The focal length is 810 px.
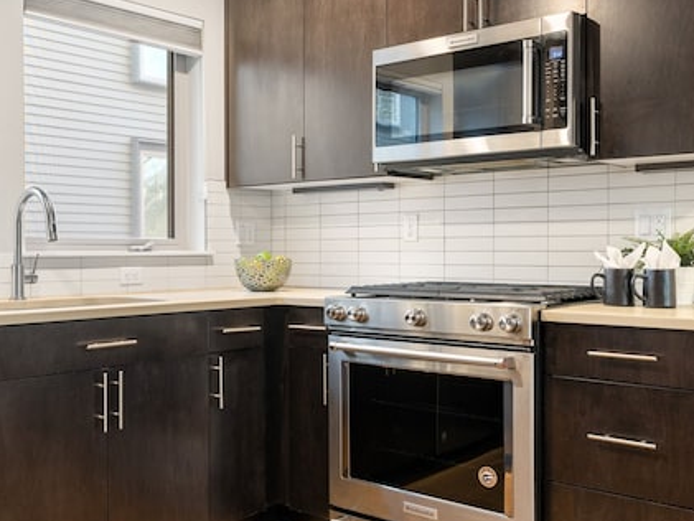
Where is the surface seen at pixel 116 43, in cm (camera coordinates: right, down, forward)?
(-100, -94, 343)

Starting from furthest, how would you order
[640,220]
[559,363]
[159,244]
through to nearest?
[159,244] > [640,220] > [559,363]

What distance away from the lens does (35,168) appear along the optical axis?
10.2ft

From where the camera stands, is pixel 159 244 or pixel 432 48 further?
pixel 159 244

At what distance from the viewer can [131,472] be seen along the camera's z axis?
8.49 ft

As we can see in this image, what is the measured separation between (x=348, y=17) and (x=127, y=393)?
1.73 meters

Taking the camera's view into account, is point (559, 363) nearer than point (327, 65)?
Yes

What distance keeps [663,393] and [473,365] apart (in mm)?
532

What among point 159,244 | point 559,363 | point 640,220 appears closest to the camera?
point 559,363

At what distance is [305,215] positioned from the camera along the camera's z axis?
151 inches

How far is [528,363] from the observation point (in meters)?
2.41

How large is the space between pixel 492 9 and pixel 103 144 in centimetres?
168

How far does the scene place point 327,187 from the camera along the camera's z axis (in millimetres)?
3625

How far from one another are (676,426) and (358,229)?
1744 mm

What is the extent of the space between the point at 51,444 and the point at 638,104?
2.07 meters

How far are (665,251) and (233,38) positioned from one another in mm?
2152

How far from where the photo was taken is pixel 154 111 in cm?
360

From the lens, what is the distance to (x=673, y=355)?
2221mm

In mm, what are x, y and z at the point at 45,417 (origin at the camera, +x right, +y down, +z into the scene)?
(-900, 470, 2340)

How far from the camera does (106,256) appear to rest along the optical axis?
127 inches

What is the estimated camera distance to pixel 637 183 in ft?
9.42

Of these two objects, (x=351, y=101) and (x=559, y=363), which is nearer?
(x=559, y=363)

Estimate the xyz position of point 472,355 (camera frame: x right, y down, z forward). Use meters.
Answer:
(0.38, 0.29, 2.51)
